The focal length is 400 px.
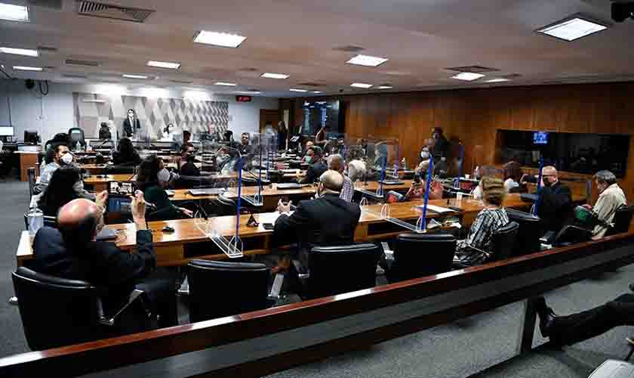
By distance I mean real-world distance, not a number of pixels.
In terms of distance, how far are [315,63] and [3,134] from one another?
32.7 feet

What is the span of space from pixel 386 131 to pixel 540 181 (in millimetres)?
7614

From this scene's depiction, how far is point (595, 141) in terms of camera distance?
7477mm

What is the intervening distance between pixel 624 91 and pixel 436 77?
3.11 m

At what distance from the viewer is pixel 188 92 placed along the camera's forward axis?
49.6 feet

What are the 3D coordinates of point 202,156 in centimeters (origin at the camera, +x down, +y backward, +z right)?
(-67, -839, -238)

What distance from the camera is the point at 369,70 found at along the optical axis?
7008mm

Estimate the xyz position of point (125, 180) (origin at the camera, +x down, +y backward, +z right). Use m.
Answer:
(-0.13, -5.96, -2.82)

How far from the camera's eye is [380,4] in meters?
2.93

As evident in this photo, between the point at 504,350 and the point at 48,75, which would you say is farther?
the point at 48,75

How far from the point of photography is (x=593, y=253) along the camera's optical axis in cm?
246

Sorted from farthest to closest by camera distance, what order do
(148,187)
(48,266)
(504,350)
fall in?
(148,187) → (504,350) → (48,266)

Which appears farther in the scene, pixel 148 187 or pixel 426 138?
pixel 426 138

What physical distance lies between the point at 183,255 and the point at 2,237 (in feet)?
11.9

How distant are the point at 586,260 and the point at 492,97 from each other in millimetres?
7516

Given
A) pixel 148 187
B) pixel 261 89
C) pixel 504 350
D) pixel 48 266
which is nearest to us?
pixel 48 266

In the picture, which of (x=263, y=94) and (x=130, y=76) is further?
(x=263, y=94)

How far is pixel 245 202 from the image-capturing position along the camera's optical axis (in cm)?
447

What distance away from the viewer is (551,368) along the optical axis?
89.7 inches

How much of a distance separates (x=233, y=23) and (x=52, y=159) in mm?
3654

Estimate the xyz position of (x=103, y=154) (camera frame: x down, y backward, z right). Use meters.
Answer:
(-0.83, -9.70, -5.14)

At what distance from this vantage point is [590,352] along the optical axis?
2531 millimetres

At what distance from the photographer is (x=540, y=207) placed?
4.58 meters
